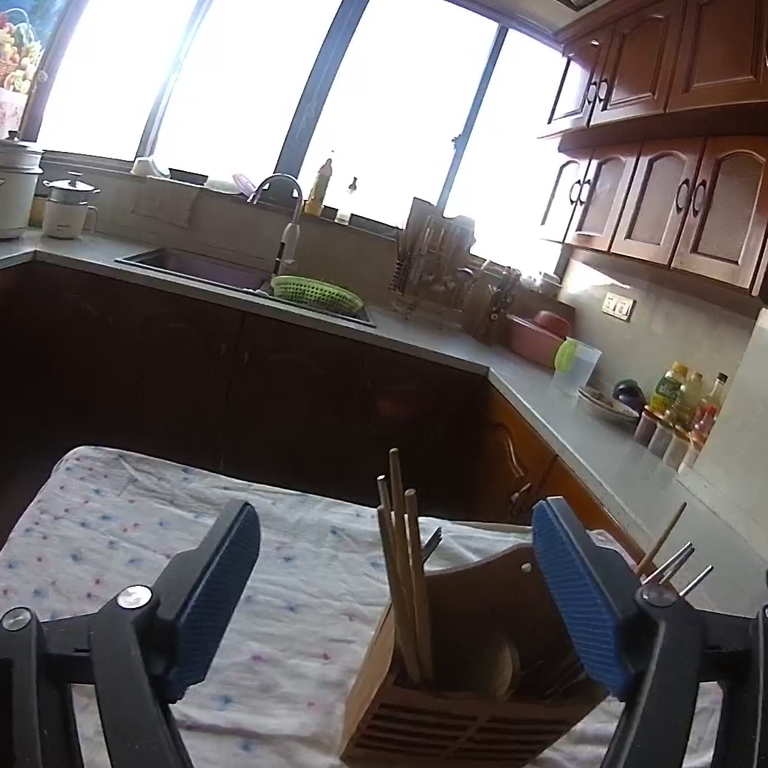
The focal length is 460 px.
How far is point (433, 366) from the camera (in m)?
1.282
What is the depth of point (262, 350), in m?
1.189
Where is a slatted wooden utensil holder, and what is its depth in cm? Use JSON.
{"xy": [399, 721], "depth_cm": 20.9}
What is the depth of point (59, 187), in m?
1.066
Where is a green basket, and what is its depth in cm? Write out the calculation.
Position in the image: (301, 291)
Opposite edges: (271, 283), (364, 306)
Size in pixels = √((364 - 271)² + (306 - 283)²) = 96 px
Real size ≈ 29.0 cm
Distance from the camera = focal length · real size / size in pixels = 460 · 29.0 / 96 = 139.0 cm
